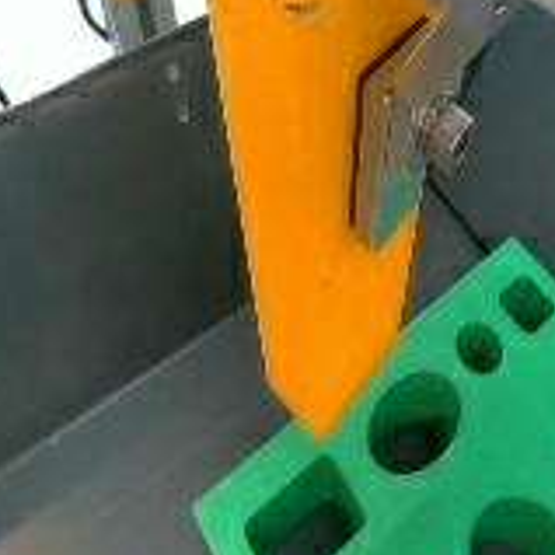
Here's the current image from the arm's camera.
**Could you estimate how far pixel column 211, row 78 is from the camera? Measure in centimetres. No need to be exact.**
I'd estimate 32 cm.

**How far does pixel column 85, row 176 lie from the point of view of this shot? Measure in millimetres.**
Looks like 302 mm.

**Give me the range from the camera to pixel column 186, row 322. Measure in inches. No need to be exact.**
Roughly 15 in.

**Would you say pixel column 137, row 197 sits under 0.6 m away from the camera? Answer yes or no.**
yes

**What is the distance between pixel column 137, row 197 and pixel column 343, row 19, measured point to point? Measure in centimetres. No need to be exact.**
Best guess: 23 cm.

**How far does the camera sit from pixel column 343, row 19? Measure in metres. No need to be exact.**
0.11 m.

